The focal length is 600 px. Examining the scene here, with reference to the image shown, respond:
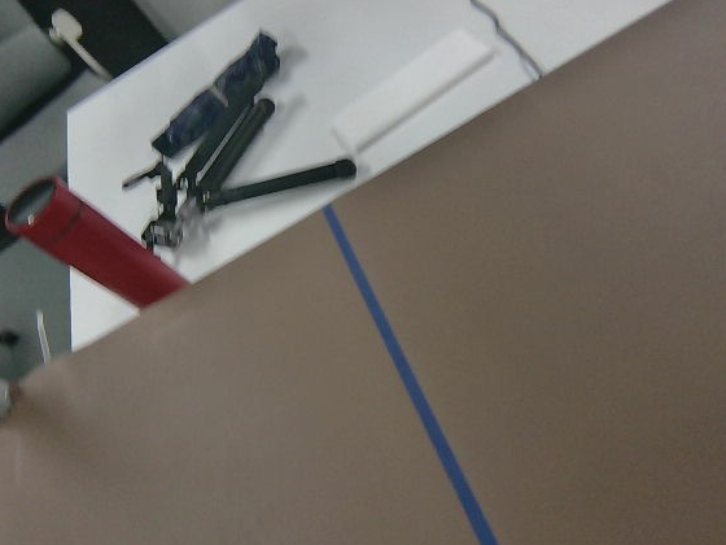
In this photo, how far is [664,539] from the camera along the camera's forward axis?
333 millimetres

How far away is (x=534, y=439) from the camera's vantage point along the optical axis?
0.387 m

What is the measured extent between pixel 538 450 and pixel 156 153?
759mm

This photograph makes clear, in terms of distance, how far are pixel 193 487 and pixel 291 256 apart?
21.2cm

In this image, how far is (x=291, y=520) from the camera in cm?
42.2

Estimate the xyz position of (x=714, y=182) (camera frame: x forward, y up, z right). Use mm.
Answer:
(427, 63, 246)

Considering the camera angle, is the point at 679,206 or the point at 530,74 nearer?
the point at 679,206

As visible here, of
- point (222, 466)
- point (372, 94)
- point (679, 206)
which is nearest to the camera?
point (679, 206)

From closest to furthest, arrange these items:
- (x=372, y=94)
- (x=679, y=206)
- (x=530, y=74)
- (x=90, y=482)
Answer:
(x=679, y=206) < (x=90, y=482) < (x=530, y=74) < (x=372, y=94)

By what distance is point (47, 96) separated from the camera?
191.8 centimetres

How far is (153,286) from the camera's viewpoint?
2.058 ft

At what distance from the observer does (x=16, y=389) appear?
60.8 centimetres

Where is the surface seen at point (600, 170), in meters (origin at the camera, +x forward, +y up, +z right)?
(0.468, 0.078, 0.183)

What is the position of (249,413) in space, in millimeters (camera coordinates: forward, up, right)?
(482, -113, -91)

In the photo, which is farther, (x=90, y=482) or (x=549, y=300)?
(x=90, y=482)

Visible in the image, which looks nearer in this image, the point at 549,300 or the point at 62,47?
the point at 549,300

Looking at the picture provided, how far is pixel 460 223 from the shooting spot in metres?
0.496

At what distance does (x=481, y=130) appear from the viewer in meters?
0.539

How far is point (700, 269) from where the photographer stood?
40.0 cm

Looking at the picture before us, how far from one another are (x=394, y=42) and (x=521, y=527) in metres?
0.664

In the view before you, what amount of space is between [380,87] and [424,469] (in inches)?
20.70

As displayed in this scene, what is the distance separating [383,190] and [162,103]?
61.5 centimetres

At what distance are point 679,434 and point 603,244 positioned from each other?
141 millimetres
